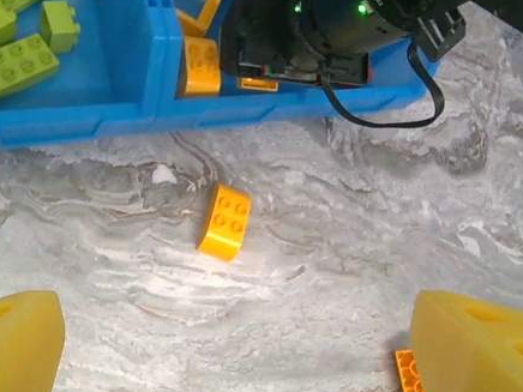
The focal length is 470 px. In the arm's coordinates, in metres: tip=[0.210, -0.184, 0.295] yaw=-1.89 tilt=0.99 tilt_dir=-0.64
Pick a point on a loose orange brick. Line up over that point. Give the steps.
Loose orange brick: at (224, 221)
Spot straight below the gripper: (58, 359)
Gap right in the image ≈ 0.112 m
Gap up in the image ≈ 0.107 m
Image right, in the arm's axes = (cos(yaw), sin(yaw)) = (cos(-1.89), sin(-1.89)) = (-0.314, -0.949)
Image up, in the arm's axes = (-sin(yaw), cos(yaw)) = (0.949, -0.314)
Move = gap right × image right + gap up × image up = 0.112 × (-0.314, -0.949) + 0.107 × (0.949, -0.314) = (0.066, -0.140) m
Target = tip + move = (0.210, -0.184) + (0.066, -0.140) = (0.276, -0.324) m
Distance to move = √(0.066² + (-0.140)²) = 0.155 m
Lined up already (within 0.02 m)? 0.155 ≥ 0.02, so no
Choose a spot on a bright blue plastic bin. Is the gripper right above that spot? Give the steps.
Bright blue plastic bin: at (32, 126)
Spot straight below the gripper: (58, 359)
Gap right in the image ≈ -0.047 m
Gap up in the image ≈ 0.142 m
Image right, in the arm's axes = (cos(yaw), sin(yaw)) = (cos(-1.89), sin(-1.89)) = (-0.314, -0.949)
Image up, in the arm's axes = (-sin(yaw), cos(yaw)) = (0.949, -0.314)
Move = gap right × image right + gap up × image up = -0.047 × (-0.314, -0.949) + 0.142 × (0.949, -0.314) = (0.150, 0.000) m
Target = tip + move = (0.210, -0.184) + (0.150, 0.000) = (0.360, -0.184) m
Distance to move = √(0.150² + 0.000²) = 0.150 m
Lined up (within 0.02 m)? 0.150 ≥ 0.02, so no
